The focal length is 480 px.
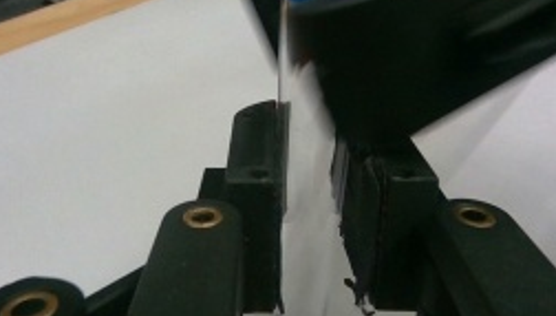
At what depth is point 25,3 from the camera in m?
1.774

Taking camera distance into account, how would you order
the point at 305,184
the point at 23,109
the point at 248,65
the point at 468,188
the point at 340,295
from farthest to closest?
the point at 248,65 → the point at 23,109 → the point at 468,188 → the point at 340,295 → the point at 305,184

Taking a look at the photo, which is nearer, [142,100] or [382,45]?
[382,45]

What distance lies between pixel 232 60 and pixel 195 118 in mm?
80

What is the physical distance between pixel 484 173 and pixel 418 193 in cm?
25.4

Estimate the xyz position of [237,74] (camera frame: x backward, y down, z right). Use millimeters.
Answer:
(-373, -66, -32)

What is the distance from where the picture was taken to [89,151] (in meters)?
0.299

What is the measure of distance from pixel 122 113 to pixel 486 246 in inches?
11.77

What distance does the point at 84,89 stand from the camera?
347 millimetres

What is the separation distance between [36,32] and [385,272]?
1.517 feet

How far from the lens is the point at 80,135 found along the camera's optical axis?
309 millimetres

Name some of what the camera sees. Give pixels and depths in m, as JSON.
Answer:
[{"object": "test tube", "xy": [303, 193], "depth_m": 0.087}]

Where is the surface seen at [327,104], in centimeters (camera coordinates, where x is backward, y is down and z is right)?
(-8.5, -0.9, 0.9)

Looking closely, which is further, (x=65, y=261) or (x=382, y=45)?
(x=65, y=261)

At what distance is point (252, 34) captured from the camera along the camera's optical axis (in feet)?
1.385

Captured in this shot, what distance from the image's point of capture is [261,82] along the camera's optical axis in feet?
1.200

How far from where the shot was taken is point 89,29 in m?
0.412

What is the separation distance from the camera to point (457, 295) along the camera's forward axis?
63mm
